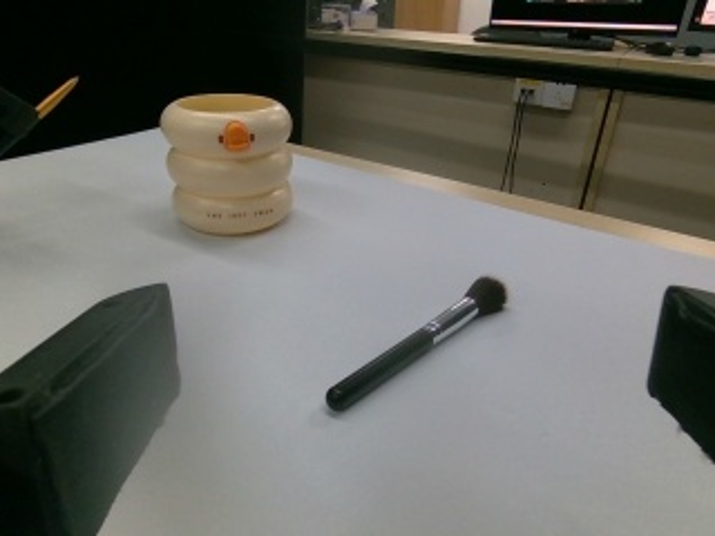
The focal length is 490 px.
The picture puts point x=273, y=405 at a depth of 239 mm.
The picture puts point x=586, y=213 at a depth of 528 mm.
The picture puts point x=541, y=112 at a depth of 1424 mm.
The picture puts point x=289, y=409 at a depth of 237 mm.
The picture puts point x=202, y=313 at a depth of 305 mm.
